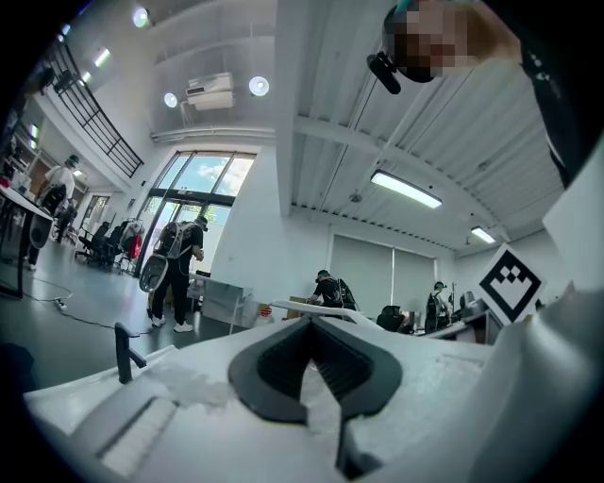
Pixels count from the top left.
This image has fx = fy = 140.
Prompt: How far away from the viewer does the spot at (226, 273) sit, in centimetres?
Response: The distance between the lens and the spot at (226, 273) is 259.3 centimetres.

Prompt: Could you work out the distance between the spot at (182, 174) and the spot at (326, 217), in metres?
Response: The distance from the spot at (182, 174) to the spot at (326, 217) is 4.779 metres.

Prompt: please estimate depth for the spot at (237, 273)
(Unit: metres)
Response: The depth of the spot at (237, 273) is 2.624 metres.

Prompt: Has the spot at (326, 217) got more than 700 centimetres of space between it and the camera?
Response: no

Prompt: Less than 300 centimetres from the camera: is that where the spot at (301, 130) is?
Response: yes

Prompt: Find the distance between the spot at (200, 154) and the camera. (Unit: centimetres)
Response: The spot at (200, 154) appears at a camera distance of 377.1 centimetres.

